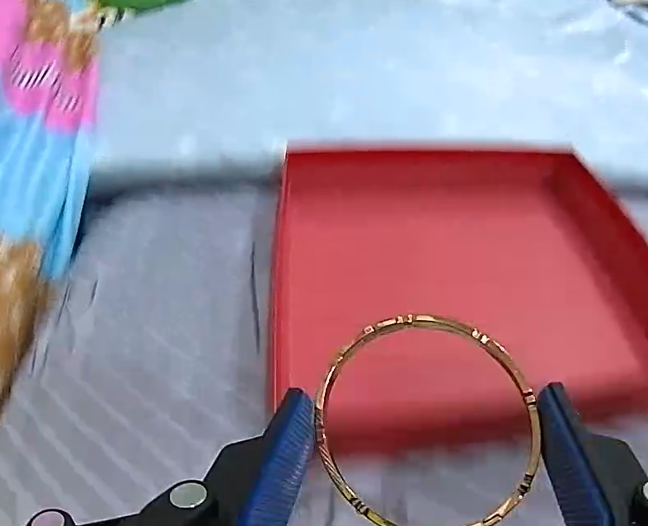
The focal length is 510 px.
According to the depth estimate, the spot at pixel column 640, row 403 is 22.0 cm from the camera.
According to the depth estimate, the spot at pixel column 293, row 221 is 38.1 cm from the camera.
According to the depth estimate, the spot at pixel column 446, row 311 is 30.9 cm from the camera.
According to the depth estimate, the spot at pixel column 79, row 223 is 40.3 cm from the camera.
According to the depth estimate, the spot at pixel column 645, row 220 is 37.8 cm from the camera.
